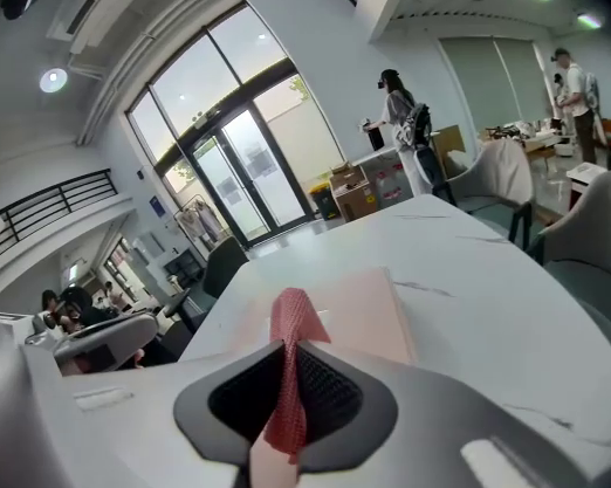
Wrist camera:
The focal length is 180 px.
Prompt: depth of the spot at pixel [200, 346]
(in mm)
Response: It's 325 millimetres away.

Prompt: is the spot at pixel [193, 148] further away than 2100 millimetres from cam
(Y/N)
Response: Y

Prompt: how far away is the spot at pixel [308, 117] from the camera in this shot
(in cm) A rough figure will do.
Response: It's 247 centimetres away.

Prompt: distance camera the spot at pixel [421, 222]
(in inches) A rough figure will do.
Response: 14 inches from the camera.

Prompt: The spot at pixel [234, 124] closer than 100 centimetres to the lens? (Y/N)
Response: N

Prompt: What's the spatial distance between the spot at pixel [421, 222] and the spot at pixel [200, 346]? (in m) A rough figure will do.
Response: Estimated: 0.56 metres.

